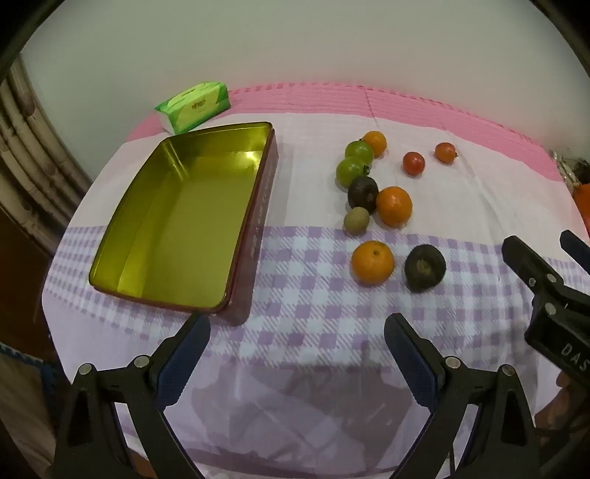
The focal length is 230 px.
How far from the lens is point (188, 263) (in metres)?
0.214

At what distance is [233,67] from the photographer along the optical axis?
0.384 meters

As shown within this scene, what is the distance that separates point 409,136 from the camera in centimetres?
29.9

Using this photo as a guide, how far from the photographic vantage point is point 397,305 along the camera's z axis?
0.177 metres

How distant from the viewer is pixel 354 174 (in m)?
0.223

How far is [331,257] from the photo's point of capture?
0.206m

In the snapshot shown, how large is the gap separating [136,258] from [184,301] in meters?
0.094

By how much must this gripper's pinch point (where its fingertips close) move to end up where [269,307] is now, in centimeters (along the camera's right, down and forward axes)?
(-2.2, 1.5, 5.8)

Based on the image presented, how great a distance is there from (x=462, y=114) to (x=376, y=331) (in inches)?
20.89

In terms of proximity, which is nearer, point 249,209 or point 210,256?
point 249,209

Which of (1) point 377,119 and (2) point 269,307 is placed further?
(1) point 377,119

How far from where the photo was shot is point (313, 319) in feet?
0.587

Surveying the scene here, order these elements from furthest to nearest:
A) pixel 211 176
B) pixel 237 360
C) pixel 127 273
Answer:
pixel 211 176, pixel 127 273, pixel 237 360

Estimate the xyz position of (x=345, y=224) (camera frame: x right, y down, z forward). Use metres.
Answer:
(0.047, -0.023, 0.208)

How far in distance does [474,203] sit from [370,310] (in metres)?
0.212

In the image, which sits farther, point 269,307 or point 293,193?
point 293,193

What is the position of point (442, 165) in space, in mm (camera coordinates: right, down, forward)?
(212, -120, 262)

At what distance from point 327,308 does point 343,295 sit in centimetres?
1.8

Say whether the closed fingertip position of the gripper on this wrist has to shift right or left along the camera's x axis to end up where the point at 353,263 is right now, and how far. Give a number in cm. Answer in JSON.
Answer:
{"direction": "right", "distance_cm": 4.8}

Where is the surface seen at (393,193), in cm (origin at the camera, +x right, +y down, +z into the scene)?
(9.2, -5.2, 19.6)

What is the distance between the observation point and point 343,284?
0.629ft

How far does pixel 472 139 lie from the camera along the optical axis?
0.302 meters

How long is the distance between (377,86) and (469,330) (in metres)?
0.497

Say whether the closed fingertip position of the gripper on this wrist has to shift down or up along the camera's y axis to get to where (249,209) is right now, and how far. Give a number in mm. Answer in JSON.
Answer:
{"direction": "up", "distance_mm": 67}

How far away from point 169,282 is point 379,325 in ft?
0.667

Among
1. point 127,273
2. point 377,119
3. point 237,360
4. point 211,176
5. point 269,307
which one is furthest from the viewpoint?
point 377,119

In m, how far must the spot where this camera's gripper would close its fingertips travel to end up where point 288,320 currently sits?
0.056
